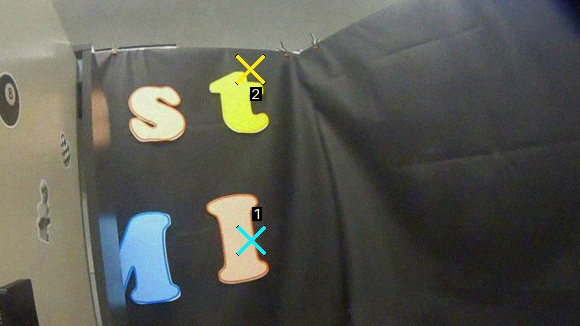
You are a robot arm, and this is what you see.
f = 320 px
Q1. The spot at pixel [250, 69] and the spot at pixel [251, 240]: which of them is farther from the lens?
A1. the spot at pixel [250, 69]

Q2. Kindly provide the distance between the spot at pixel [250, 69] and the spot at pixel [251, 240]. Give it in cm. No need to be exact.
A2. ~71 cm

